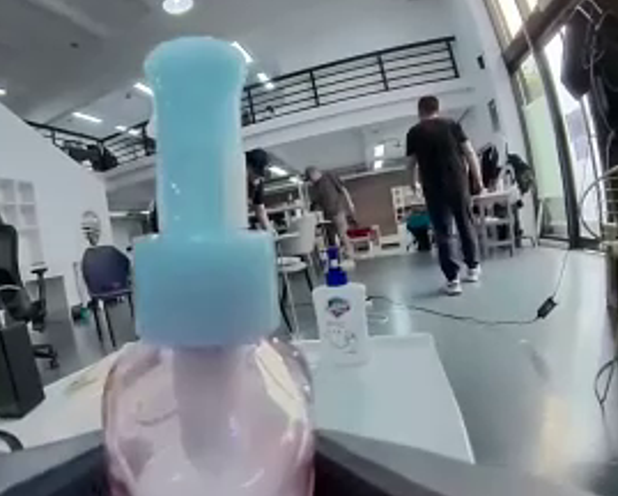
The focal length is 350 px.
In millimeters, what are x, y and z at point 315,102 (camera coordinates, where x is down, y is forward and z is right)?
(-2630, 6135, 190)

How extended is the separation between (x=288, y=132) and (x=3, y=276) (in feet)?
17.509

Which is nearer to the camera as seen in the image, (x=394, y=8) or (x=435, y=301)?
(x=435, y=301)

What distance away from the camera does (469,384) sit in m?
1.307

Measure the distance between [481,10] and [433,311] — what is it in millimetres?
4692

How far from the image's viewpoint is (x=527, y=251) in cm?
403.1

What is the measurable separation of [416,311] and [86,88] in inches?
326.33

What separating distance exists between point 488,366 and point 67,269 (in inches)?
183.10

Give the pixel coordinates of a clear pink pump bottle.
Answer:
[203,435]

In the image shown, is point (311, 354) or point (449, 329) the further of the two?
point (449, 329)

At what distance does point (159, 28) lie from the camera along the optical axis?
6.235 metres

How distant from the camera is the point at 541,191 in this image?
14.556 ft

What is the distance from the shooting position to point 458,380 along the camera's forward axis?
1370 mm

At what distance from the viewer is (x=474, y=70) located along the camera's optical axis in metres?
5.102

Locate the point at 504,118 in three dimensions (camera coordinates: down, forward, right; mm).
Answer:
(-1747, 4542, 2719)

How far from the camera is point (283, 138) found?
6.280m

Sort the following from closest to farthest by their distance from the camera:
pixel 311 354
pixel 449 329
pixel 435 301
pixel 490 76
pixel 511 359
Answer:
pixel 311 354, pixel 511 359, pixel 449 329, pixel 435 301, pixel 490 76

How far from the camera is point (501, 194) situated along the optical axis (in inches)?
160.92
